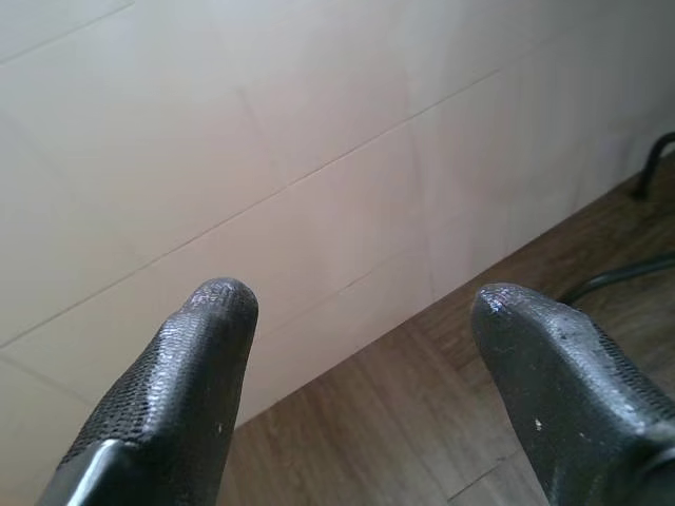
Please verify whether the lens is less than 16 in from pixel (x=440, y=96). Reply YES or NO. NO.
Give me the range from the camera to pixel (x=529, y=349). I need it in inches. Approx. 3.1 in.
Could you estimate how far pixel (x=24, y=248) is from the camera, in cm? Approx. 42.7 cm.
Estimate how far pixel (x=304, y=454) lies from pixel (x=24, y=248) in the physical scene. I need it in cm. Approx. 56.8 cm.
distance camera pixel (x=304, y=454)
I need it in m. Approx. 0.776 m.
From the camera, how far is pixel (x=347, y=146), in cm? Approx. 53.1 cm.
